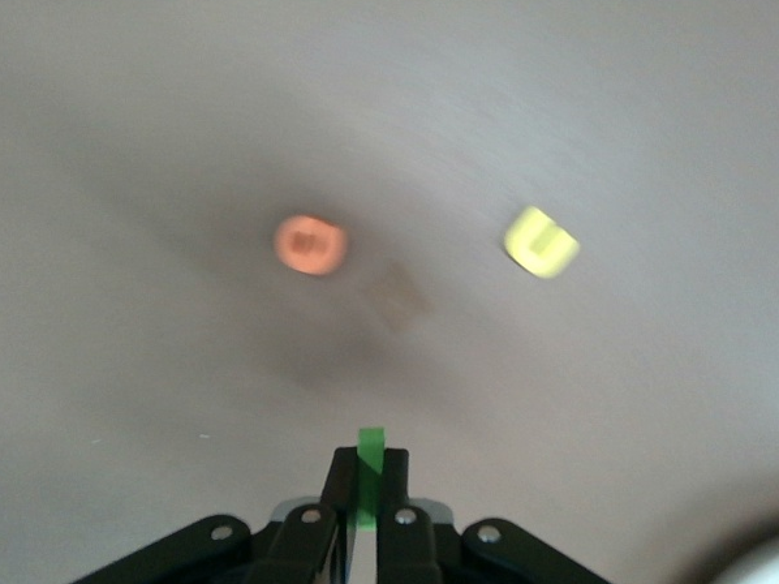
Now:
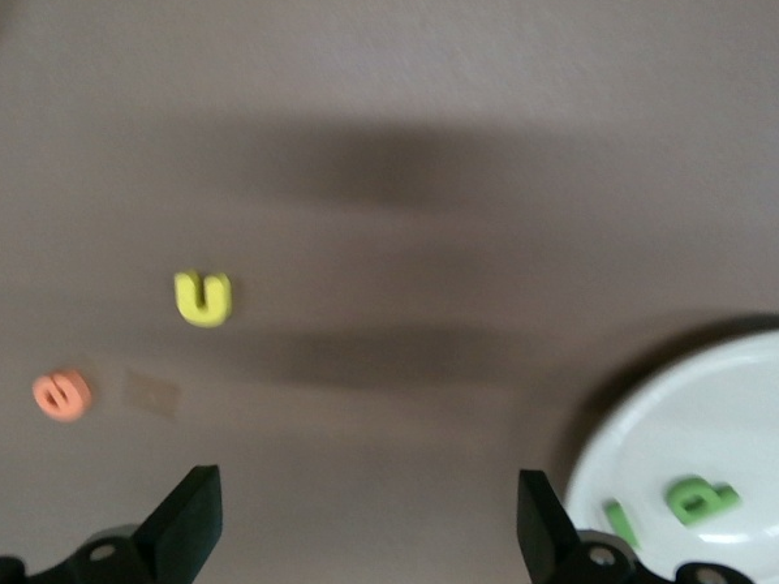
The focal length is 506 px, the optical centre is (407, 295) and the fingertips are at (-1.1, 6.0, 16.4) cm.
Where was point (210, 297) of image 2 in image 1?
[554, 249]
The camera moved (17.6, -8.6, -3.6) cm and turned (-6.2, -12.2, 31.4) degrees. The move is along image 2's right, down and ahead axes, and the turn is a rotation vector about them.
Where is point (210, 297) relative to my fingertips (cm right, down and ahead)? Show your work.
Match in image 1: (554, 249)
Lens distortion: small
Corrected for the turn = (554, 249) rotated by (6.2, 12.2, -31.4) degrees = (612, 80)
Shift in x = 612 - 210 = 402 px
Pixels from centre = 612 - 407 = 205 px
Depth = (focal length * move right - pixels from centre * move ahead) / shift = (506 * 17.6 - 205 * (-3.6)) / 402 = (8905.6 - (-738)) / 402 = 9643.6 / 402 = 24.0 cm
Right of the camera = (x - centre x) * depth / focal length = (210 - 407) * 24.0 / 506 = -9.3 cm
Down from the camera = (y - centre y) * depth / focal length = (297 - 295) * 24.0 / 506 = 0.1 cm
Offset = (right, down, depth) - fingertips = (-9.3, 0.1, 24.0) - (-1.1, 6.0, 16.4) = (-8.2, -5.9, 7.6) cm
Is that point where the fingertips would close? no
